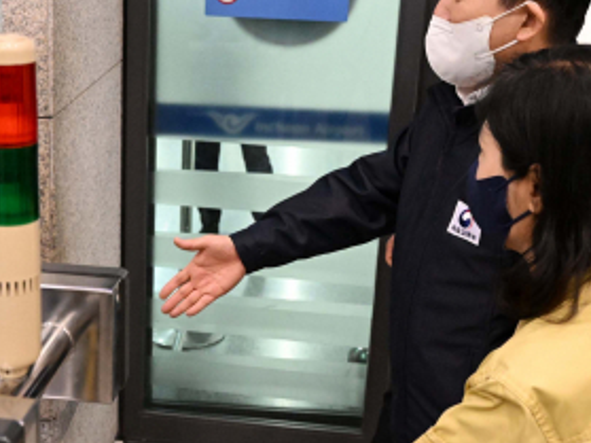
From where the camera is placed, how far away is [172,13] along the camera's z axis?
2.75m

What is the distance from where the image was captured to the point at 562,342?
1118mm

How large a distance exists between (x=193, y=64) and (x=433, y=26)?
110cm

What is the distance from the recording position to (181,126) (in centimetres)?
284

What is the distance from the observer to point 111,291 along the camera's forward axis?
37.9 inches

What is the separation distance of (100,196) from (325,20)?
79cm

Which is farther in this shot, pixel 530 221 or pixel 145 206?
pixel 145 206

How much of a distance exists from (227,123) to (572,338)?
1844 mm

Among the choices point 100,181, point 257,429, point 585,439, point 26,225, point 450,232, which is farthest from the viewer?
point 257,429

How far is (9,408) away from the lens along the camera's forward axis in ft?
2.07

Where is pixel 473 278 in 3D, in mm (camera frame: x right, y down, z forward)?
(274, 90, 1590)

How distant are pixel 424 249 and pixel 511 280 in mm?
464

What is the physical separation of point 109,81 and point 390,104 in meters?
0.80

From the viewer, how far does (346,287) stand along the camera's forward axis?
305cm

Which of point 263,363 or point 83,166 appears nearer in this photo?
point 83,166

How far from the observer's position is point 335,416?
3.11 m

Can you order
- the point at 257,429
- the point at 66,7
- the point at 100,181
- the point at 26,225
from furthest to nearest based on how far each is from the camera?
the point at 257,429
the point at 100,181
the point at 66,7
the point at 26,225

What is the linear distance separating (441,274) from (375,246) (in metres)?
1.34

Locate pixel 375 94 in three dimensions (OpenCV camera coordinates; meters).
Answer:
(0.22, -0.36, 2.82)

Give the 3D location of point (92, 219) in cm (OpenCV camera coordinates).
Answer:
(-51, -1, 241)

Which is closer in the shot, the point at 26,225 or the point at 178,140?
the point at 26,225

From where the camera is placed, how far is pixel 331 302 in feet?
10.1

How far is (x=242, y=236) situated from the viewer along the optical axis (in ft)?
6.19
